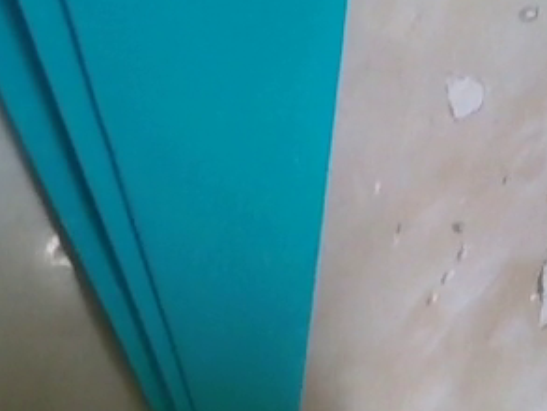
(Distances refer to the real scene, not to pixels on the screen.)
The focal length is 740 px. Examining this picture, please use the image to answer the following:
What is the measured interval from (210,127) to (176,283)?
15 mm

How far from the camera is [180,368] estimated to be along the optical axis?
0.07m

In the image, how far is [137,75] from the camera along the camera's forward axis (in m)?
0.07

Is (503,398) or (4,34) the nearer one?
(4,34)

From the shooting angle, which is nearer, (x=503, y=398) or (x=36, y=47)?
(x=36, y=47)

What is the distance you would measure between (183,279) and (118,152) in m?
0.01

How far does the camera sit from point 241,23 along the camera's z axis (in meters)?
0.07

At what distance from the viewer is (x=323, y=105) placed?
3.10 inches

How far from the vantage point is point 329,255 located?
0.08m

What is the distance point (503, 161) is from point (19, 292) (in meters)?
0.07

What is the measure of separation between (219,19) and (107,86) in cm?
1.3

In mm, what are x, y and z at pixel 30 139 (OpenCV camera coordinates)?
(-19, -5, 61)

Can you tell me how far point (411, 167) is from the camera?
0.09 metres

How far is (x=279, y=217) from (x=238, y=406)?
0.02 m

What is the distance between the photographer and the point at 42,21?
60 millimetres

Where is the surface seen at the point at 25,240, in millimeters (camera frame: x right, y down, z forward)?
(-20, 3, 63)

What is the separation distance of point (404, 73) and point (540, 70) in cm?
2.8

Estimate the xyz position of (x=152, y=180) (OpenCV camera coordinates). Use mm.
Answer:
(-11, -2, 69)

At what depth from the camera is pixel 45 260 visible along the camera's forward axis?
64 mm

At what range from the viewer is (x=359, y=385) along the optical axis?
0.300 feet
